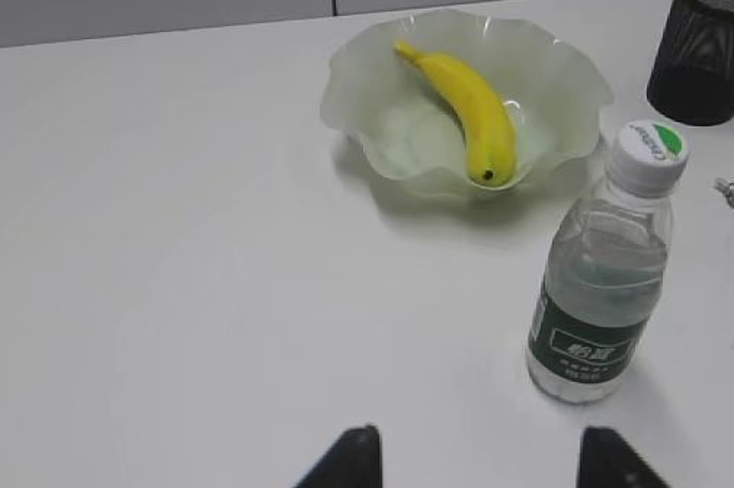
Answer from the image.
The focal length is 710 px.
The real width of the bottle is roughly 2.1 in.
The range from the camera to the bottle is 12.9 in.
